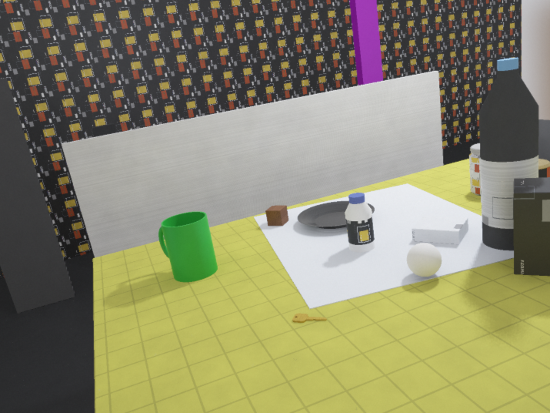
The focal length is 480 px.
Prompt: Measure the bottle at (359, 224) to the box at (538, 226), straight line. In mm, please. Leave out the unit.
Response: 297

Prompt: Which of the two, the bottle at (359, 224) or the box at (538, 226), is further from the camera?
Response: bottle

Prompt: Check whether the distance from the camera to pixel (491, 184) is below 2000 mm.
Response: Yes

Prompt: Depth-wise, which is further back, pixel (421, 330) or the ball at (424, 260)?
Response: ball at (424, 260)

